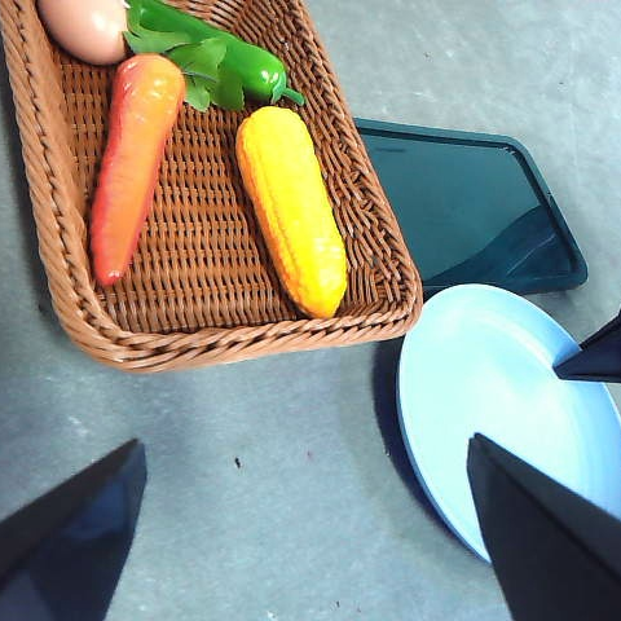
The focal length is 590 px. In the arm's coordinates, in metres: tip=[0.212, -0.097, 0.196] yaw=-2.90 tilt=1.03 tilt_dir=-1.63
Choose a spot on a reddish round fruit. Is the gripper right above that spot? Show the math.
Reddish round fruit: at (86, 23)
Going straight down, the gripper lands at: (130, 594)
Offset right in the image ≈ -0.085 m
Offset up in the image ≈ 0.283 m
Image right, in the arm's axes = (cos(yaw), sin(yaw)) = (cos(-2.90), sin(-2.90)) = (-0.971, -0.239)
Image up, in the arm's axes = (-sin(yaw), cos(yaw)) = (0.239, -0.971)
Move = offset right × image right + offset up × image up = -0.085 × (-0.971, -0.239) + 0.283 × (0.239, -0.971) = (0.150, -0.254) m
Target = tip + move = (0.212, -0.097) + (0.150, -0.254) = (0.362, -0.351) m
Distance to move = √(0.150² + (-0.254)²) = 0.295 m
Lined up (within 0.02 m)? 0.295 ≥ 0.02, so no
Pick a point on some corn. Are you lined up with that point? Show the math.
Corn: at (293, 211)
Going straight down, the gripper lands at: (130, 594)
Offset right in the image ≈ 0.046 m
Offset up in the image ≈ 0.191 m
Image right, in the arm's axes = (cos(yaw), sin(yaw)) = (cos(-2.90), sin(-2.90)) = (-0.971, -0.239)
Image up, in the arm's axes = (-sin(yaw), cos(yaw)) = (0.239, -0.971)
Move = offset right × image right + offset up × image up = 0.046 × (-0.971, -0.239) + 0.191 × (0.239, -0.971) = (0.001, -0.196) m
Target = tip + move = (0.212, -0.097) + (0.001, -0.196) = (0.213, -0.293) m
Distance to move = √(0.001² + (-0.196)²) = 0.196 m
Lined up (within 0.02 m)? 0.196 ≥ 0.02, so no
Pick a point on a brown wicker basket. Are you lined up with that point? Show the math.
Brown wicker basket: at (42, 194)
Going straight down, the gripper lands at: (130, 594)
Offset right in the image ≈ -0.077 m
Offset up in the image ≈ 0.140 m
Image right, in the arm's axes = (cos(yaw), sin(yaw)) = (cos(-2.90), sin(-2.90)) = (-0.971, -0.239)
Image up, in the arm's axes = (-sin(yaw), cos(yaw)) = (0.239, -0.971)
Move = offset right × image right + offset up × image up = -0.077 × (-0.971, -0.239) + 0.140 × (0.239, -0.971) = (0.108, -0.118) m
Target = tip + move = (0.212, -0.097) + (0.108, -0.118) = (0.320, -0.215) m
Distance to move = √(0.108² + (-0.118)²) = 0.160 m
Lined up (within 0.02 m)? 0.160 ≥ 0.02, so no
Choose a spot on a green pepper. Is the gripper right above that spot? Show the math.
Green pepper: at (258, 70)
Going straight down, the gripper lands at: (130, 594)
Offset right in the image ≈ 0.017 m
Offset up in the image ≈ 0.296 m
Image right, in the arm's axes = (cos(yaw), sin(yaw)) = (cos(-2.90), sin(-2.90)) = (-0.971, -0.239)
Image up, in the arm's axes = (-sin(yaw), cos(yaw)) = (0.239, -0.971)
Move = offset right × image right + offset up × image up = 0.017 × (-0.971, -0.239) + 0.296 × (0.239, -0.971) = (0.054, -0.291) m
Target = tip + move = (0.212, -0.097) + (0.054, -0.291) = (0.266, -0.388) m
Distance to move = √(0.054² + (-0.291)²) = 0.296 m
Lined up (within 0.02 m)? 0.296 ≥ 0.02, so no
